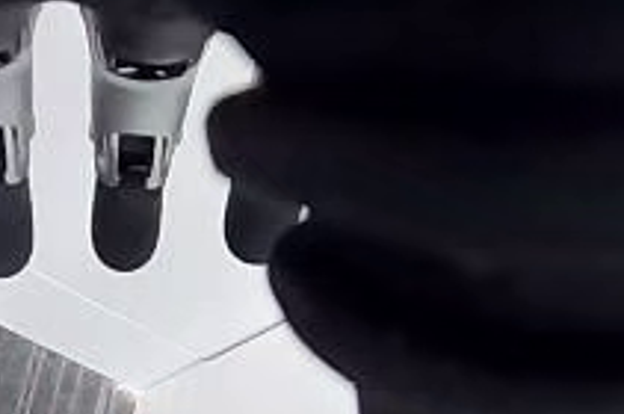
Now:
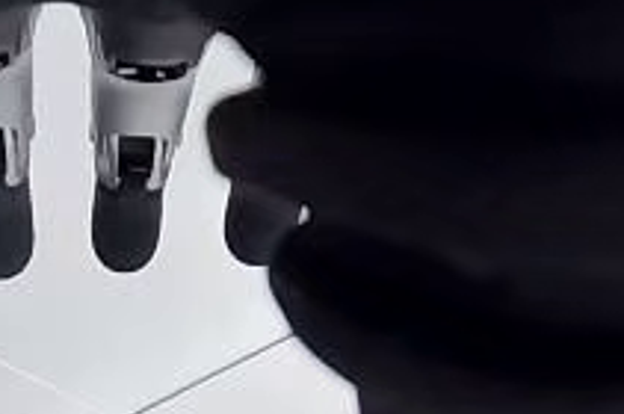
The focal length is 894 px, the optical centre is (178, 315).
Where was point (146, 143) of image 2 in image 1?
on the gripper
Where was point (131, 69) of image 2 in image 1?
on the gripper
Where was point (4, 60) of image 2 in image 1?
on the gripper
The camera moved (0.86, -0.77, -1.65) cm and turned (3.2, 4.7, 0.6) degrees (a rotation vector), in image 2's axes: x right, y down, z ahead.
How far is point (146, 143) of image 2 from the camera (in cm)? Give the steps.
In image 1: it moves with the camera, so can't triangulate
Depth by eye ≈ 14.7 cm
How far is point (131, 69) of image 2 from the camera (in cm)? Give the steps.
In image 1: it moves with the camera, so can't triangulate
Depth by eye ≈ 12.9 cm
